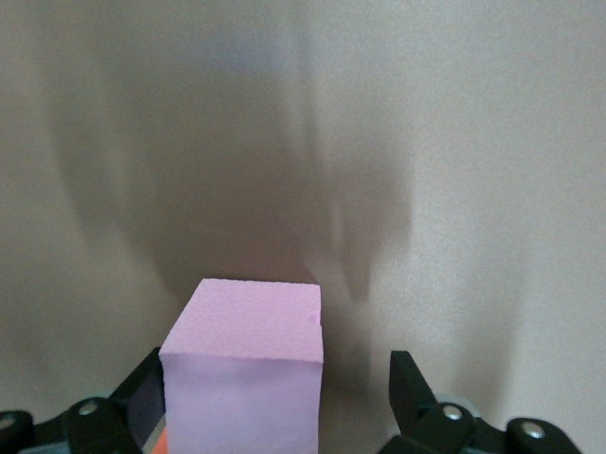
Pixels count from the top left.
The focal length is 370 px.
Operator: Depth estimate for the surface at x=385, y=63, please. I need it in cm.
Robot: The depth is 15.0 cm.
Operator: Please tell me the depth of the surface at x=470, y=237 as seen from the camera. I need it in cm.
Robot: Somewhere near 17.0 cm.
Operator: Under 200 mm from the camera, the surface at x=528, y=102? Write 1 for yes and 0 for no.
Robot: 1
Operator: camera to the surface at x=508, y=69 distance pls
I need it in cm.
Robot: Around 14.8 cm.
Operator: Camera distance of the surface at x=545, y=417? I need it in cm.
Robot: The surface at x=545, y=417 sits about 19.7 cm away.
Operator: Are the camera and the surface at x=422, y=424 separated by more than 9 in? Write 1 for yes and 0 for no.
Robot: 0
